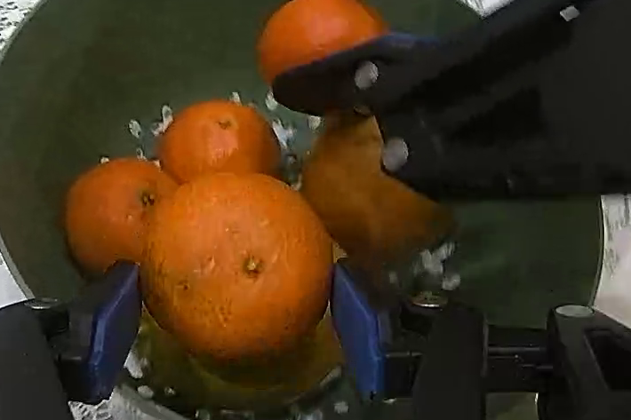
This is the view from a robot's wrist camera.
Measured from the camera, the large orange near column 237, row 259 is 14 cm away.
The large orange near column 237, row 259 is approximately 4 cm in width.
